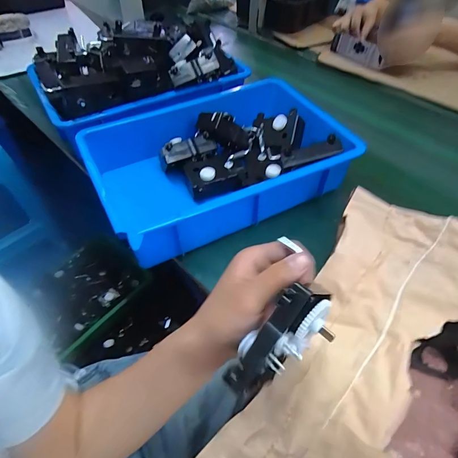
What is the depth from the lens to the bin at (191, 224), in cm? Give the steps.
Edges: (114, 232), (356, 135)
Physical span across the view ≈ 45.6 cm
Span in the image = √((356 − 114)² + (232 − 135)²) = 261 px
Focal length ≈ 320 px
Depth = focal length × physical span / span in the image = 320 × 45.6 / 261 = 55.9 cm
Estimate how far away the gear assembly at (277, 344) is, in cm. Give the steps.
Edges: (224, 374), (330, 301)
Physical span across the view ≈ 10.2 cm
Span in the image = √((330 − 224)² + (374 − 301)²) = 129 px
Depth = focal length × physical span / span in the image = 320 × 10.2 / 129 = 25.3 cm
